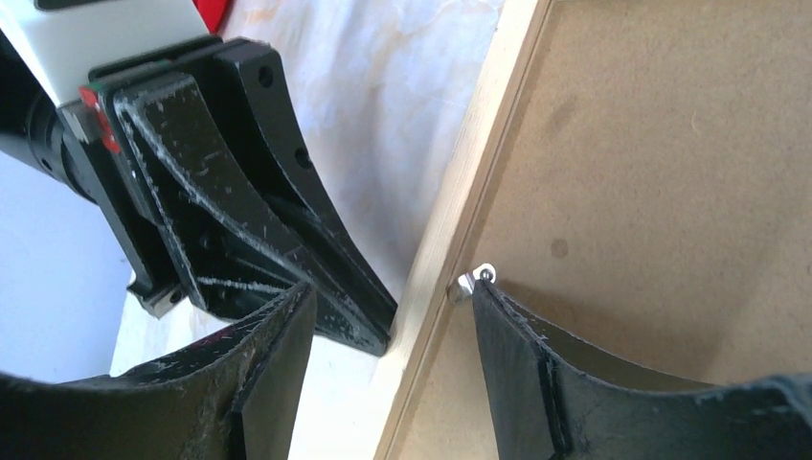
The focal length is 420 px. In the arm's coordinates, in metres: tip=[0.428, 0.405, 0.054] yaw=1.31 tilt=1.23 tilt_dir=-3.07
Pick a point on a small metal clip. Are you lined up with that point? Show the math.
Small metal clip: pixel (461, 289)
Where the gripper would land if lowered straight down: (436, 294)
Offset right in the image ≈ 0.012 m
Offset up in the image ≈ 0.001 m
Image right, in the arm's axes = (cos(yaw), sin(yaw)) = (cos(1.31), sin(1.31)) = (0.258, 0.966)
Image up, in the arm's axes = (-sin(yaw), cos(yaw)) = (-0.966, 0.258)
Move = offset right × image right + offset up × image up = 0.012 × (0.258, 0.966) + 0.001 × (-0.966, 0.258) = (0.002, 0.012) m
Goal = tip + move = (0.428, 0.405) + (0.002, 0.012) = (0.430, 0.417) m
Distance to move = √(0.002² + 0.012²) = 0.012 m
Lined up (within 0.02 m)? 0.012 < 0.02, so yes
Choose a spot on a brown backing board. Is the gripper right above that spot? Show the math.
Brown backing board: pixel (641, 225)
Where the gripper would land if lowered straight down: (436, 294)
Offset right in the image ≈ 0.077 m
Offset up in the image ≈ 0.015 m
Image right, in the arm's axes = (cos(yaw), sin(yaw)) = (cos(1.31), sin(1.31)) = (0.258, 0.966)
Image up, in the arm's axes = (-sin(yaw), cos(yaw)) = (-0.966, 0.258)
Move = offset right × image right + offset up × image up = 0.077 × (0.258, 0.966) + 0.015 × (-0.966, 0.258) = (0.005, 0.078) m
Goal = tip + move = (0.428, 0.405) + (0.005, 0.078) = (0.433, 0.483) m
Distance to move = √(0.005² + 0.078²) = 0.078 m
Lined up (within 0.02 m)? 0.078 ≥ 0.02, so no
